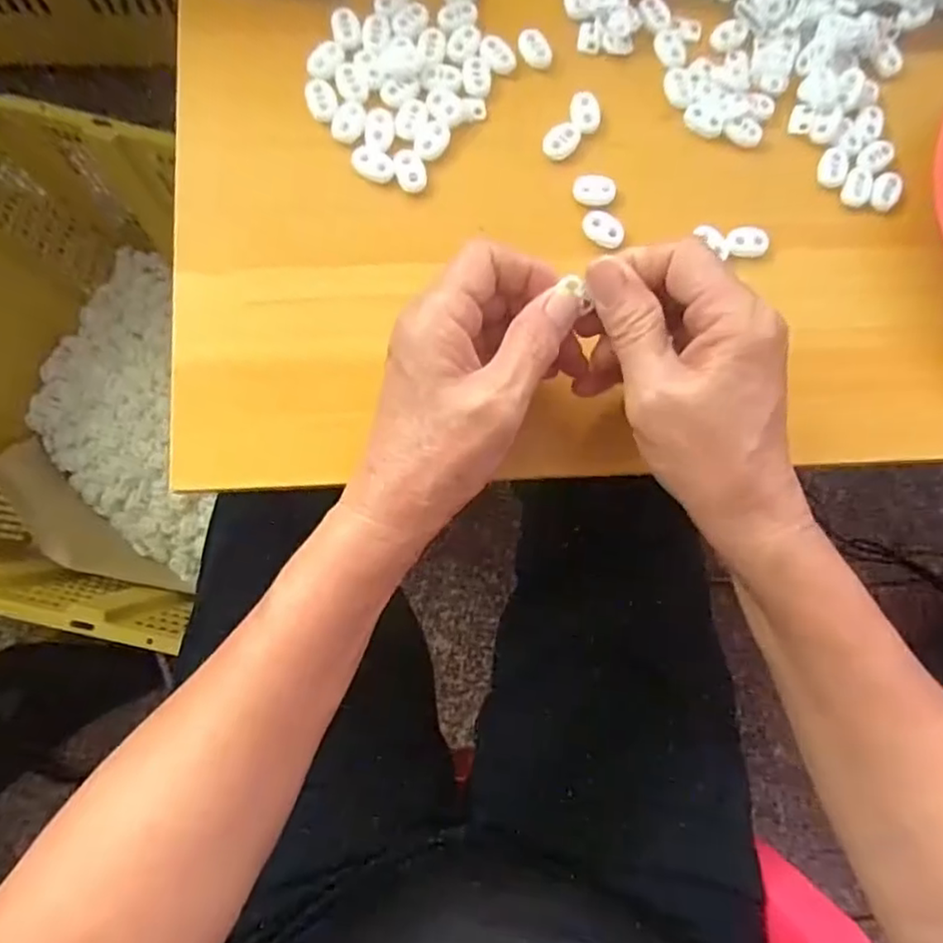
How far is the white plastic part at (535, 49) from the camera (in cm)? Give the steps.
Opposite edges: (534, 28), (534, 69)
Real span ≈ 2.2 cm
Span in pixels = 69 − 28 = 41 px
Focal length ≈ 650 px
Distance = focal length × real span ÷ span in pixels = 650 × 2.2 ÷ 41 = 34.9 cm
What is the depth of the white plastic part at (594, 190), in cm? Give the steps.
Opposite edges: (571, 190), (616, 190)
Real span ≈ 2.4 cm
Span in pixels = 616 − 571 = 45 px
Distance = focal length × real span ÷ span in pixels = 650 × 2.4 ÷ 45 = 34.7 cm
